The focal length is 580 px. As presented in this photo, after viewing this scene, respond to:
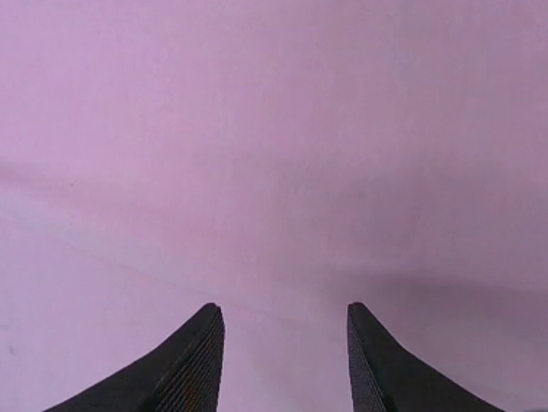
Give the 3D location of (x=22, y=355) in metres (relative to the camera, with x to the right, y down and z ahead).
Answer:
(-0.124, 0.074, 0.285)

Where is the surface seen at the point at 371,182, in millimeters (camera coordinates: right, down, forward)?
(30, -7, 174)

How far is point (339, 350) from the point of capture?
19.1 cm

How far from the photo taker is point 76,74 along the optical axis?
228mm

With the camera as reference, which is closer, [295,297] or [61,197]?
[295,297]

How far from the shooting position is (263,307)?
8.03 inches

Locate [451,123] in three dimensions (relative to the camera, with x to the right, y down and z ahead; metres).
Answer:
(0.049, -0.023, 0.159)

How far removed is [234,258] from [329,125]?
60mm

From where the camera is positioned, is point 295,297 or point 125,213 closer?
point 295,297

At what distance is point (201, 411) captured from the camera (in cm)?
11.3

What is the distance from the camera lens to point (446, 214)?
0.539 feet

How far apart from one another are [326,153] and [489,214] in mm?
52

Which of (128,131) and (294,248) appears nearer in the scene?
(294,248)

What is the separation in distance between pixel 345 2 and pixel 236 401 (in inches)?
5.83

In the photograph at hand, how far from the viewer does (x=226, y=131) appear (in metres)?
0.197

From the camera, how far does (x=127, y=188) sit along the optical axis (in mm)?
225

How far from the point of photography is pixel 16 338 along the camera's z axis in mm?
285

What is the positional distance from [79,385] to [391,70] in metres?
0.202

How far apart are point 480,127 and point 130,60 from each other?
0.415ft

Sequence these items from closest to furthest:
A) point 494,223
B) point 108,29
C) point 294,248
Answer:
point 494,223
point 294,248
point 108,29

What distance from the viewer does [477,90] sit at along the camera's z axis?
0.506ft

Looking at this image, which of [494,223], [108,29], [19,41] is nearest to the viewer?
[494,223]

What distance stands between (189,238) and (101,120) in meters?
0.058
